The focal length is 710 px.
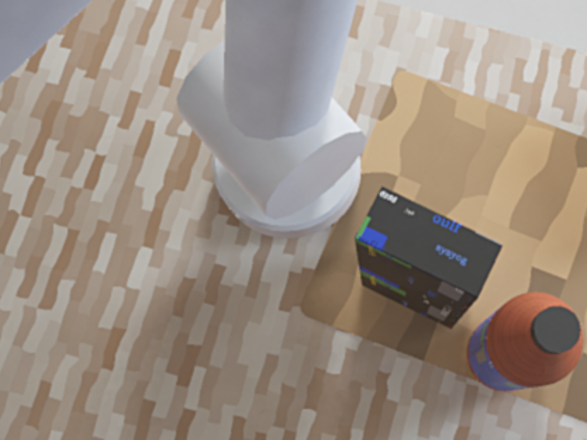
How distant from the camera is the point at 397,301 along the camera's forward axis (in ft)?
2.073

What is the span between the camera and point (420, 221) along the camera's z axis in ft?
1.538

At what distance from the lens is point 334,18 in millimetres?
418

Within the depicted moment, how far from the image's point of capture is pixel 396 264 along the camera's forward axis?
484 millimetres

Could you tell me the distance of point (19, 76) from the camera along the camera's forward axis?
74.3 cm

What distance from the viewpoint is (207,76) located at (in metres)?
0.547

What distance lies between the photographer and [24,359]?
26.38 inches

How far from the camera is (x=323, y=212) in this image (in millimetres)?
635

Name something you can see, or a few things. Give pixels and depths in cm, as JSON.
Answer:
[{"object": "bottle", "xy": [525, 343], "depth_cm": 44.9}]
